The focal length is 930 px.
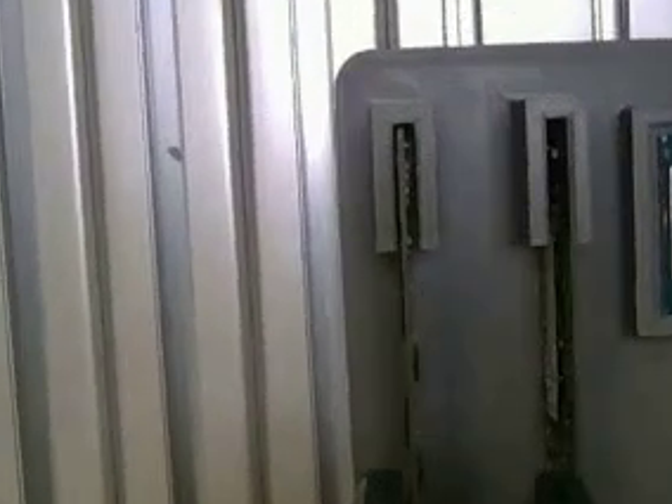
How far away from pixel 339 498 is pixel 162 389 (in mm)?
56

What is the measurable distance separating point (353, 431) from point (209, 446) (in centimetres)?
4.0

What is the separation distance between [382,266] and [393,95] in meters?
0.04

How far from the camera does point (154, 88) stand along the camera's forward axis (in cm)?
24.9

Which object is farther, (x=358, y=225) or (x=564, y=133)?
(x=358, y=225)

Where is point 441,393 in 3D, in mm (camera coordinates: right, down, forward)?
(28, 37, 245)

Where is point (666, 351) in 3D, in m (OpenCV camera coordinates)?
(0.087, 0.026, 0.241)

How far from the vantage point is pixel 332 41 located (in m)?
0.24

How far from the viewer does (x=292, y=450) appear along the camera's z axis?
0.26 metres

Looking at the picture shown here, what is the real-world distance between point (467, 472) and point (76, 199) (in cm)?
12.6

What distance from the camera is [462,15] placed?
24.3cm

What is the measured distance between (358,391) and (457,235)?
49 mm

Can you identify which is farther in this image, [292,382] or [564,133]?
[292,382]

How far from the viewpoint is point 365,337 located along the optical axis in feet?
0.81

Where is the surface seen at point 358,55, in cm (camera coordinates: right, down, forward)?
(0.6, -5.0, 23.8)

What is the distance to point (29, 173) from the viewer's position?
0.25m

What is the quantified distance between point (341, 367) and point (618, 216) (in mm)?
84

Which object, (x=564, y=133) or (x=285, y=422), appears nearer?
(x=564, y=133)

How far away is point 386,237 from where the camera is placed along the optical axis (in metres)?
0.22

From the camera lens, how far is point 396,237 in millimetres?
222

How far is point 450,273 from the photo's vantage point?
0.24m
